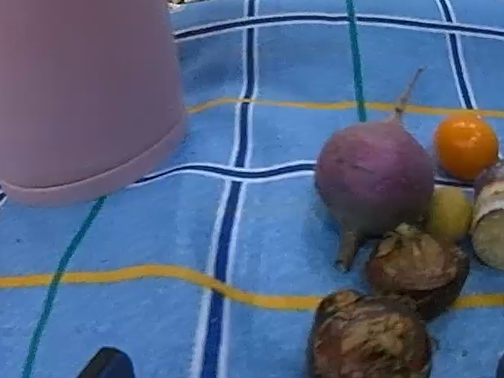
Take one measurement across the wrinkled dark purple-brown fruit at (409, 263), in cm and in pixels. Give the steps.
Real span ~ 3.7 cm
Edge pixels: (376, 245), (459, 292)
Span in the image = sqrt((459 - 376)**2 + (292 - 245)**2) = 95 px
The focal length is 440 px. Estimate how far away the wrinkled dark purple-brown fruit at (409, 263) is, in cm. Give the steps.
Depth = focal length * real span / span in the image = 440 * 3.7 / 95 = 17.1 cm
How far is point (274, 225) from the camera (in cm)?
20.2
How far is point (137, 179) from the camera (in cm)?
23.2
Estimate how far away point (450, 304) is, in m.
0.167
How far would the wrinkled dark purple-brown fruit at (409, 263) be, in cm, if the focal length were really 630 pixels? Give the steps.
Depth = focal length * real span / span in the image = 630 * 3.7 / 95 = 24.5 cm
